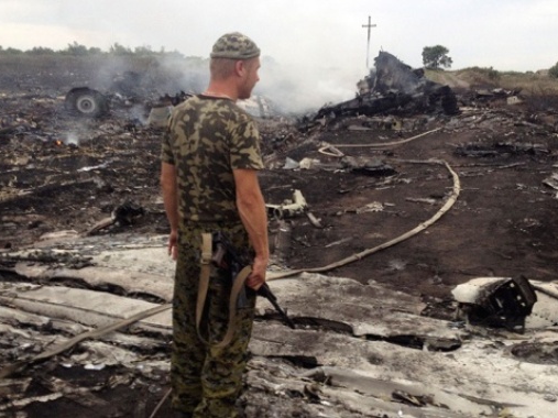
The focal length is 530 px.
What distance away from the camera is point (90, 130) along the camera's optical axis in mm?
16029

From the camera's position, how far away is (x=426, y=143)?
13.5 m

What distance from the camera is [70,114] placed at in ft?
60.1

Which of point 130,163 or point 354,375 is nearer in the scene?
point 354,375

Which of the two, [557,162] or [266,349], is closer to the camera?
[266,349]

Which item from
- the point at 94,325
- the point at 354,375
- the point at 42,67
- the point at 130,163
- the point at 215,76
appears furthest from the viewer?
the point at 42,67

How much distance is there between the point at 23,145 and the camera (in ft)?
44.0

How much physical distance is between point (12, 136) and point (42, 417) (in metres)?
13.1

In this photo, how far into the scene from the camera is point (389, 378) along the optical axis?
310 cm

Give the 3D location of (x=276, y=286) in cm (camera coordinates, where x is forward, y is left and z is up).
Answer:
(463, 2, -67)

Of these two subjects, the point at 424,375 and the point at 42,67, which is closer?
the point at 424,375

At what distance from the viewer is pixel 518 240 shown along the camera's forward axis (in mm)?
6240

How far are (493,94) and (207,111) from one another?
72.1ft

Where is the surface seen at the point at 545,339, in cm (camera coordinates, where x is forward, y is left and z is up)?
(358, -182, -89)

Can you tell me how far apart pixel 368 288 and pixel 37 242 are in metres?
4.28

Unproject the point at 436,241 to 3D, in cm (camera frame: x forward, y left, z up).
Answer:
(633, -189, -39)

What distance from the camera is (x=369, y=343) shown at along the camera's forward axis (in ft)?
11.7

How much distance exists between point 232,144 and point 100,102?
670 inches

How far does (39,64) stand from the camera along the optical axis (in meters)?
44.5

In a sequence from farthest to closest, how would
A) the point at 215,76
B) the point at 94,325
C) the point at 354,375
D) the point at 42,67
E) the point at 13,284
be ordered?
1. the point at 42,67
2. the point at 13,284
3. the point at 94,325
4. the point at 354,375
5. the point at 215,76

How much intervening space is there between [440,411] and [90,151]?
11.9 meters

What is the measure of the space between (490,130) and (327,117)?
206 inches

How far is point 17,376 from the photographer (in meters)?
3.20
